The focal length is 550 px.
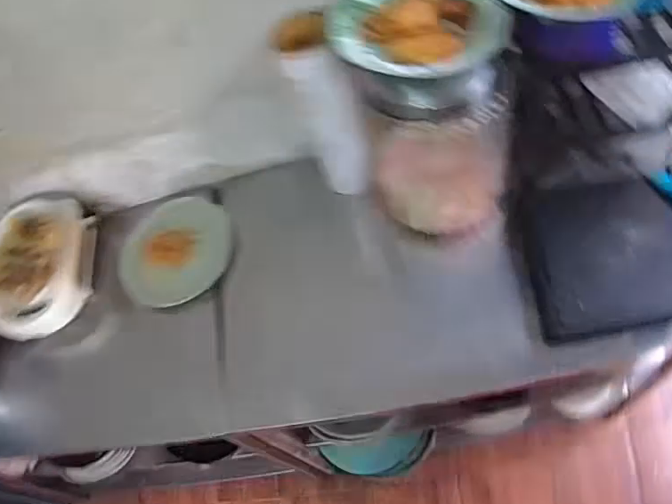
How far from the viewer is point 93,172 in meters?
0.924

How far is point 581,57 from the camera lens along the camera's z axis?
0.655 meters

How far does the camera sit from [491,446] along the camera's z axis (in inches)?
53.68

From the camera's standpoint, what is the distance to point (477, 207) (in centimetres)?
78.9

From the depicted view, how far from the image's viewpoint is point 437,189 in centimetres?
74.9

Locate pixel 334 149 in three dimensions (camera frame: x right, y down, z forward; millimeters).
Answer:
(0, -151, 808)

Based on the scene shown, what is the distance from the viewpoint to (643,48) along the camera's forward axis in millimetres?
669

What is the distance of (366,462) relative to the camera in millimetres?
1178

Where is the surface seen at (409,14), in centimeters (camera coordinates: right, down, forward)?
(9.4, -27.7, 60.2)

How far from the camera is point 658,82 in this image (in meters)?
0.689

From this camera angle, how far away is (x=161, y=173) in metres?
0.964

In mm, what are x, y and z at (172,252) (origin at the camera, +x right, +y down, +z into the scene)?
(-274, 2, 892)
